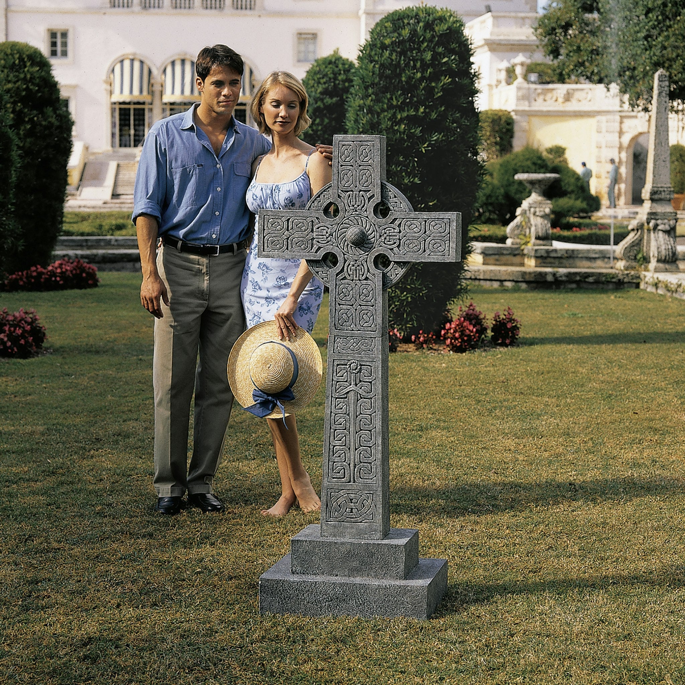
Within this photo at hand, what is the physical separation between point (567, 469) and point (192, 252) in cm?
218

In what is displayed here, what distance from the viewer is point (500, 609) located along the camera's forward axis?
10.1 ft

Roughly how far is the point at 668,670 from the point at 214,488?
7.89 ft

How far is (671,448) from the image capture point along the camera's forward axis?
511cm

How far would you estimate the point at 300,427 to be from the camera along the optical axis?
5719mm

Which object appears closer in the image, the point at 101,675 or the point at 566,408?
the point at 101,675

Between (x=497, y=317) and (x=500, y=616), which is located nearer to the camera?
(x=500, y=616)

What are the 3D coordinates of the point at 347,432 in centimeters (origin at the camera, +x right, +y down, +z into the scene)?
(2, 30, 310)

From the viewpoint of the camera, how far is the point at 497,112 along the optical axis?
33656 millimetres

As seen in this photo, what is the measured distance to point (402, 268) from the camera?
3096 mm

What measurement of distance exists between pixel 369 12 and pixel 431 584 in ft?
133

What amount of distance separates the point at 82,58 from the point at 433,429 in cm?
3949

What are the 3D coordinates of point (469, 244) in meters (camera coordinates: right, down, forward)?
(1.36, -1.05, 9.84)

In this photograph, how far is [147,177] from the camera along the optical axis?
4.04 m

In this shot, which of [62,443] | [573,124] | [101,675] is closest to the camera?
[101,675]

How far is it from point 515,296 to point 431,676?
10.4 meters

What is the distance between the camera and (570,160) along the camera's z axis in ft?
116

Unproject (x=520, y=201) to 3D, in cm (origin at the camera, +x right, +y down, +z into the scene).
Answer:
(429, -340, 2222)

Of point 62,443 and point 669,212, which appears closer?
point 62,443

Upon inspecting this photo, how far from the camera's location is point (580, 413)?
5.92 m

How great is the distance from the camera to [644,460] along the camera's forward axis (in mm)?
4867

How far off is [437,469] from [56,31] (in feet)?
137

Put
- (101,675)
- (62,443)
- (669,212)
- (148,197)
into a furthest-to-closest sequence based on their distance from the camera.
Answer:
(669,212) > (62,443) > (148,197) > (101,675)
